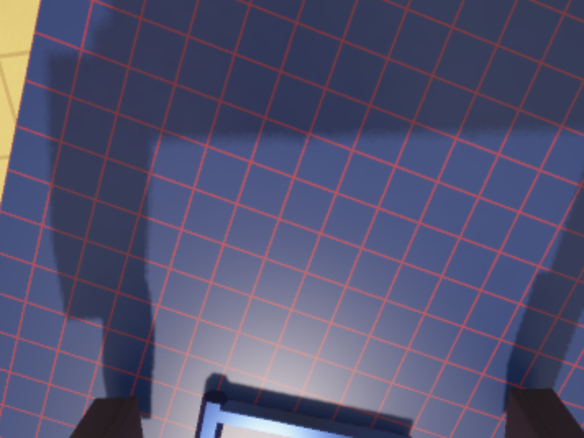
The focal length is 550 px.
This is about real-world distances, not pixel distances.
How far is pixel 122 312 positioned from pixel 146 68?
5.6 centimetres

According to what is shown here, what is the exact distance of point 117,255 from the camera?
126 millimetres

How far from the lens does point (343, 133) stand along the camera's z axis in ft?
0.383

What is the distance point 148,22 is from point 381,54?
0.047 metres

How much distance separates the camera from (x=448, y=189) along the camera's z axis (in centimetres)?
11.9

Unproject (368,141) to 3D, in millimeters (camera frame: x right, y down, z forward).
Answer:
(16, -16, 117)

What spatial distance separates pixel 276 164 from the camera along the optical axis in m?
0.119

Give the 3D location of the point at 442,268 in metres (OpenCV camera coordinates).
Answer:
(0.034, 0.011, 0.123)

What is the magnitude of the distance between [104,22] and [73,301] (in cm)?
6.2

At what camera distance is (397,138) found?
11.7 centimetres

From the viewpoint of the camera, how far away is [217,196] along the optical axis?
0.121 meters

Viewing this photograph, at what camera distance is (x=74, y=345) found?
132 mm

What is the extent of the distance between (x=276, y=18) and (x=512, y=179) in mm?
60

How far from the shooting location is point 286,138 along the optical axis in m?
0.118

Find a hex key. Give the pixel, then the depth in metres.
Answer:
(286, 424), 0.129 metres
